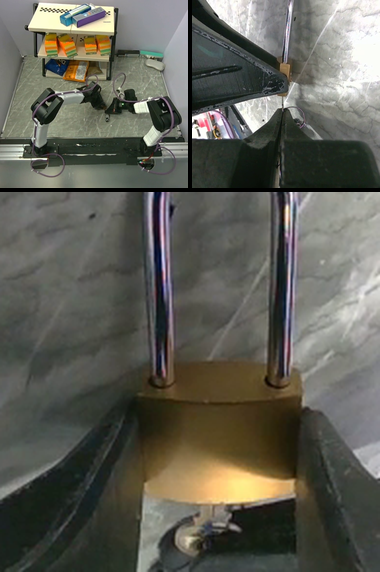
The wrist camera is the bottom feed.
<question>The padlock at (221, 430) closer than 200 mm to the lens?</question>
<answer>Yes.</answer>
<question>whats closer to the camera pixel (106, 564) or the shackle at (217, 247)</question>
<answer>I'd say pixel (106, 564).</answer>
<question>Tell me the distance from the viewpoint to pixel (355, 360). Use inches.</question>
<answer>7.5 in.</answer>
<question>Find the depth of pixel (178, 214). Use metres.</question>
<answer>Around 0.126 m.</answer>
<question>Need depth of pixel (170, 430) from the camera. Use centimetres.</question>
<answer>About 13.8 cm from the camera.</answer>
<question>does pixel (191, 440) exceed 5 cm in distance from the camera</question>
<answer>Yes.</answer>
